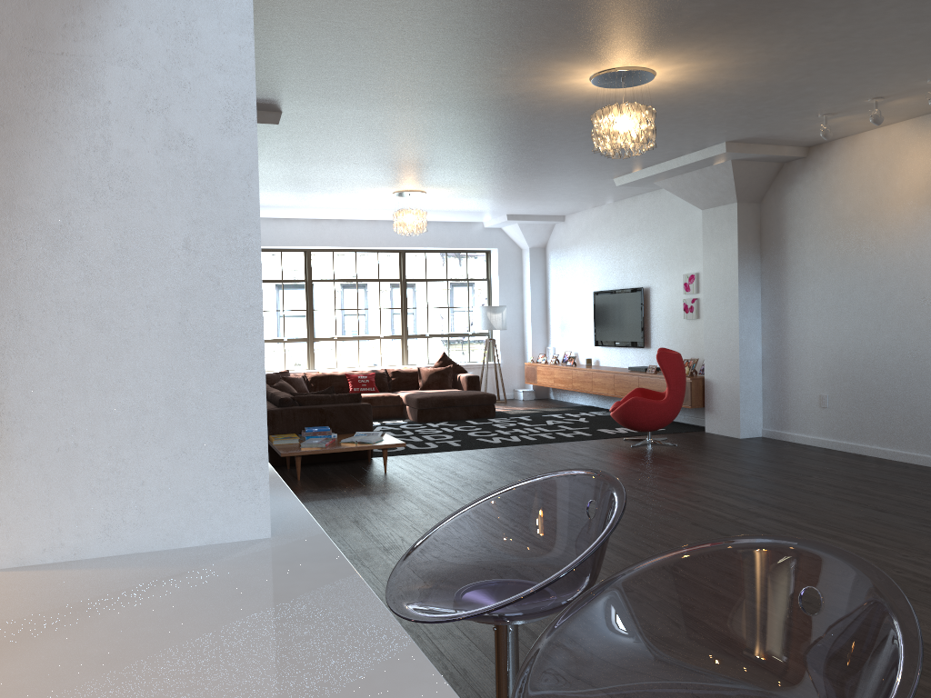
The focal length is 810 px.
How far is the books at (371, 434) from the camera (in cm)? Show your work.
Edge pixels: (354, 433), (384, 433)
True size ≈ 28.4 cm
Size in pixels = 384 - 354 = 30 px
Depth = focal length × true size / size in pixels = 810 × 28.4 / 30 = 766.8 cm
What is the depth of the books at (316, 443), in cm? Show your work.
Edge pixels: (300, 444), (336, 439)
True size ≈ 32.3 cm
Size in pixels = √((336 - 300)² + (444 - 439)²) = 36 px
Depth = focal length × true size / size in pixels = 810 × 32.3 / 36 = 726.7 cm
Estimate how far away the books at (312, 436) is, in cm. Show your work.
Edge pixels: (301, 435), (337, 437)
True size ≈ 34.3 cm
Size in pixels = √((337 - 301)² + (437 - 435)²) = 36 px
Depth = focal length × true size / size in pixels = 810 × 34.3 / 36 = 771.7 cm
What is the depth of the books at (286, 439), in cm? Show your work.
Edge pixels: (268, 440), (299, 438)
True size ≈ 28.3 cm
Size in pixels = √((299 - 268)² + (440 - 438)²) = 31 px
Depth = focal length × true size / size in pixels = 810 × 28.3 / 31 = 739.5 cm
